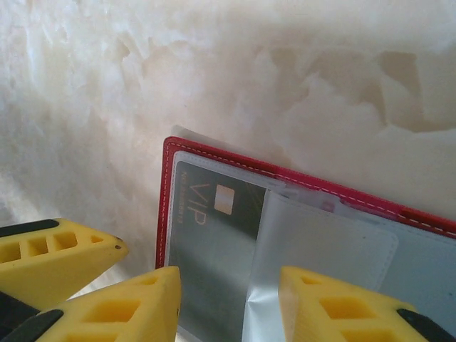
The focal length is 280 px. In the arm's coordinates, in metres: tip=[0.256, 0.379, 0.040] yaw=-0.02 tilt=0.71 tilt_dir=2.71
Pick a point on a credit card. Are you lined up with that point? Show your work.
Credit card: pixel (214, 214)
Where the gripper would land if lowered vertically: (261, 257)
Gap right in the image ≈ -0.022 m
Gap up in the image ≈ 0.013 m
Image right, in the arm's axes = (cos(yaw), sin(yaw)) = (cos(-0.02), sin(-0.02)) = (1.000, -0.020)
Image up, in the arm's axes = (-sin(yaw), cos(yaw)) = (0.020, 1.000)
Move = gap right * image right + gap up * image up = -0.022 * (1.000, -0.020) + 0.013 * (0.020, 1.000) = (-0.022, 0.013) m
Target = tip + move = (0.256, 0.379) + (-0.022, 0.013) = (0.234, 0.392) m
Distance to move = sqrt((-0.022)^2 + 0.013^2) = 0.026 m
Lined up (within 0.02 m)? 0.026 >= 0.02, so no
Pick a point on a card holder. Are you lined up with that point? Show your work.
Card holder: pixel (214, 152)
Where the gripper would land if lowered vertically: (261, 257)
Gap right in the image ≈ -0.028 m
Gap up in the image ≈ 0.038 m
Image right, in the arm's axes = (cos(yaw), sin(yaw)) = (cos(-0.02), sin(-0.02)) = (1.000, -0.020)
Image up, in the arm's axes = (-sin(yaw), cos(yaw)) = (0.020, 1.000)
Move = gap right * image right + gap up * image up = -0.028 * (1.000, -0.020) + 0.038 * (0.020, 1.000) = (-0.027, 0.039) m
Target = tip + move = (0.256, 0.379) + (-0.027, 0.039) = (0.229, 0.418) m
Distance to move = sqrt((-0.027)^2 + 0.039^2) = 0.047 m
Lined up (within 0.02 m)? 0.047 >= 0.02, so no
